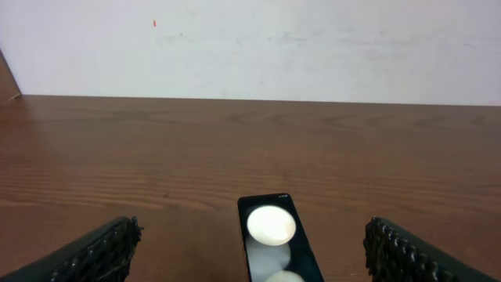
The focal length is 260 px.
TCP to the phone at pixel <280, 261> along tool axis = 105 millimetres.
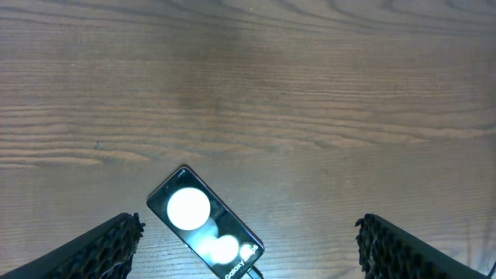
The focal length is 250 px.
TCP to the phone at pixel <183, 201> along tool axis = 193 millimetres.
